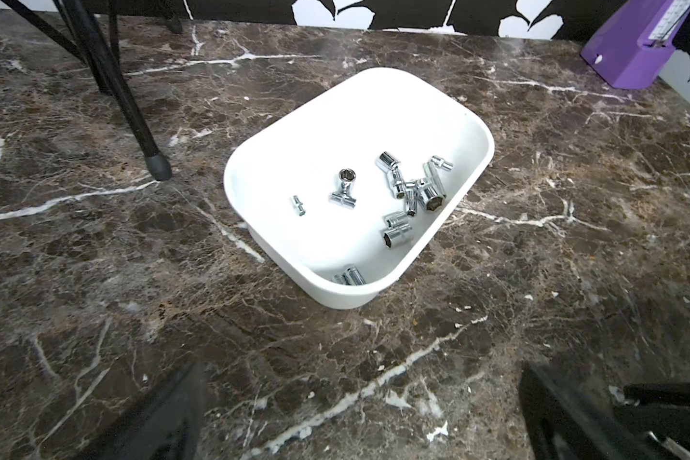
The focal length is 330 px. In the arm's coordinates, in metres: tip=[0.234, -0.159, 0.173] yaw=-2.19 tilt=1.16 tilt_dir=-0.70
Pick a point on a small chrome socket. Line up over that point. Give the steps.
Small chrome socket: pixel (399, 234)
Going straight down, the gripper lands at: (324, 434)
Error right in the image ≈ 0.057 m
Error up in the image ≈ 0.145 m
Image right, in the arm's axes = (cos(yaw), sin(yaw)) = (cos(-2.19), sin(-2.19)) = (-0.580, -0.814)
Image up, in the arm's axes = (-sin(yaw), cos(yaw)) = (0.814, -0.580)
Move = error right × image right + error up × image up = 0.057 × (-0.580, -0.814) + 0.145 × (0.814, -0.580) = (0.085, -0.130) m
Goal = tip + move = (0.234, -0.159) + (0.085, -0.130) = (0.319, -0.289) m
Length of the move = √(0.085² + (-0.130)²) = 0.155 m
Lined up already (within 0.02 m)? 0.155 ≥ 0.02, so no
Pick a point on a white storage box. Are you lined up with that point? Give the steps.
White storage box: pixel (383, 111)
Going straight down, the gripper lands at: (324, 434)
Error right in the image ≈ 0.046 m
Error up in the image ≈ 0.299 m
Image right, in the arm's axes = (cos(yaw), sin(yaw)) = (cos(-2.19), sin(-2.19)) = (-0.580, -0.814)
Image up, in the arm's axes = (-sin(yaw), cos(yaw)) = (0.814, -0.580)
Move = error right × image right + error up × image up = 0.046 × (-0.580, -0.814) + 0.299 × (0.814, -0.580) = (0.217, -0.211) m
Goal = tip + move = (0.234, -0.159) + (0.217, -0.211) = (0.451, -0.370) m
Length of the move = √(0.217² + (-0.211)²) = 0.303 m
Lined up (within 0.02 m)? 0.303 ≥ 0.02, so no
